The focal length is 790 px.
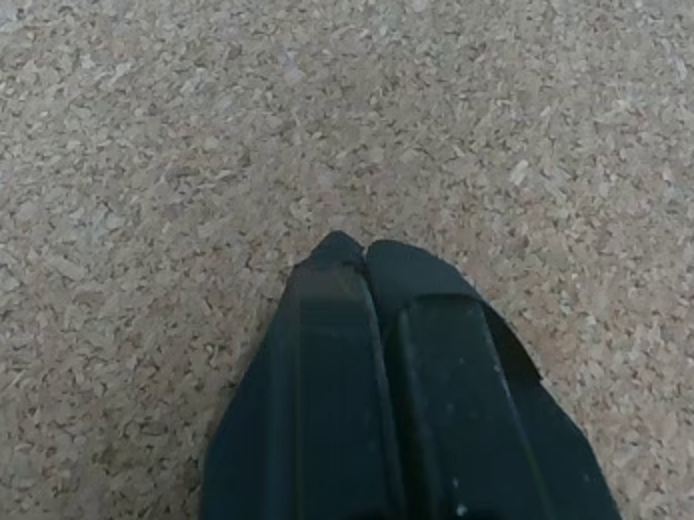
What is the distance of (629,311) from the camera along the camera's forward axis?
0.109 meters

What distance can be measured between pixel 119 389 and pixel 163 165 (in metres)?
0.033

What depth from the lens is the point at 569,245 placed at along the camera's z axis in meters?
0.113

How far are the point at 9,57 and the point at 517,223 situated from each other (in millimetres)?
81

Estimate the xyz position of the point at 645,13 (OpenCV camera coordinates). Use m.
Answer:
(0.052, -0.043, 0.137)

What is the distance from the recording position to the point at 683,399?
0.342 ft

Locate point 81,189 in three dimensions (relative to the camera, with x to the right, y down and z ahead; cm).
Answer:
(-3.7, -1.0, 10.8)

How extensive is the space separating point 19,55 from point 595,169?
0.090 meters

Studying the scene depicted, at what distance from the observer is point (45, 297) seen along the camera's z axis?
10.1 centimetres

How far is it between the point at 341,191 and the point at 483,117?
2.7 centimetres

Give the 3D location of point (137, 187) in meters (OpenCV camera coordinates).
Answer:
(-0.030, -0.010, 0.109)

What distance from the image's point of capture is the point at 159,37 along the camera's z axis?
0.122 m

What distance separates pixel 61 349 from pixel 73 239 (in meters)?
0.016

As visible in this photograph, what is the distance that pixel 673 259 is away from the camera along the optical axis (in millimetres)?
114

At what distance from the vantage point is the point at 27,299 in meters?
0.100

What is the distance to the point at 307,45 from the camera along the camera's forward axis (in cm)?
12.5

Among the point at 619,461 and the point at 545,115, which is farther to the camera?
the point at 545,115

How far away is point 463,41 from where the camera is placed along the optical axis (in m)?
0.129

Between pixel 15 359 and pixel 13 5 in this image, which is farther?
pixel 13 5
